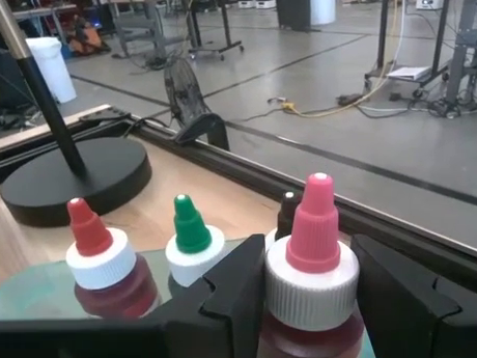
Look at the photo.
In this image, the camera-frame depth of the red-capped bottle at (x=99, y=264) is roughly 148 mm.
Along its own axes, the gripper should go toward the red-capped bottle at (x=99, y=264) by 89 mm to the left and 27 mm down.
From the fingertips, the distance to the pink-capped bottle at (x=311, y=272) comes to 20 mm.
